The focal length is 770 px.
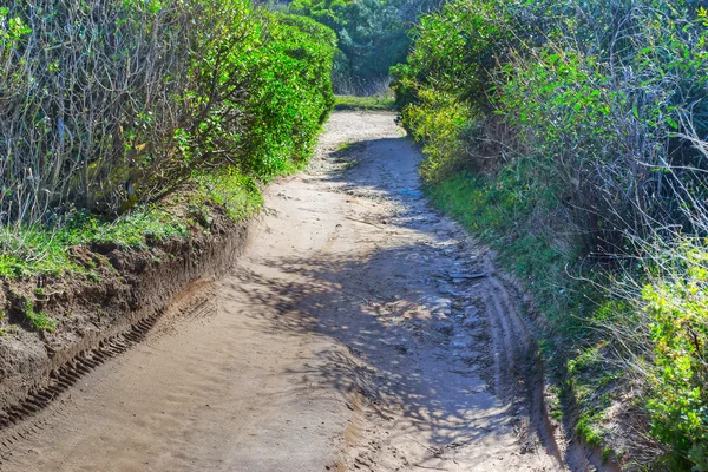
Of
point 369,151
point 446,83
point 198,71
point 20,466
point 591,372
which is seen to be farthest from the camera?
point 369,151

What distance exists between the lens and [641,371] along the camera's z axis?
514 cm

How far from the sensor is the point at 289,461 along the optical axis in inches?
224

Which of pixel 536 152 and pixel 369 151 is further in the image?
pixel 369 151

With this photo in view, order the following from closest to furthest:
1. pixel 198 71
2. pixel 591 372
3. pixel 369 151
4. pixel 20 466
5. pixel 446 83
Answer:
1. pixel 20 466
2. pixel 591 372
3. pixel 198 71
4. pixel 446 83
5. pixel 369 151

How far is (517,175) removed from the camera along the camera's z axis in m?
11.5

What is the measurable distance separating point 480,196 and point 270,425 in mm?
8983

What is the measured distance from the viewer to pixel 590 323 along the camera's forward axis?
7340 mm

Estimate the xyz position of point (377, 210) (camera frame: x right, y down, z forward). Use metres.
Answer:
(0.48, -0.53, 16.09)

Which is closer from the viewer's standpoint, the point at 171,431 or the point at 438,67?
the point at 171,431

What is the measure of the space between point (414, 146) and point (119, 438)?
65.5ft

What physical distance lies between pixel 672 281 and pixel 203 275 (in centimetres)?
524

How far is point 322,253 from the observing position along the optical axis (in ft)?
39.1

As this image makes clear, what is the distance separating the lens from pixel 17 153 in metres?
7.05

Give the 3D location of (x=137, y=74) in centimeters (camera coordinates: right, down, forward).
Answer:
(-232, -172, 828)

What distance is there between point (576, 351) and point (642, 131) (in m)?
2.37

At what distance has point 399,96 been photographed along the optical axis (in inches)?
1156

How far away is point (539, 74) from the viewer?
30.3 feet

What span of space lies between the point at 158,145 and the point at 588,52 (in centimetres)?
525

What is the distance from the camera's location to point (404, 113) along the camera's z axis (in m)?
25.7

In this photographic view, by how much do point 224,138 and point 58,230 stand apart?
12.2 ft

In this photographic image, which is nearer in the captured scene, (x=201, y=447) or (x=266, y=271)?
(x=201, y=447)

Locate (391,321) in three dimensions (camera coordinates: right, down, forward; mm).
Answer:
(445, 1024, 9258)
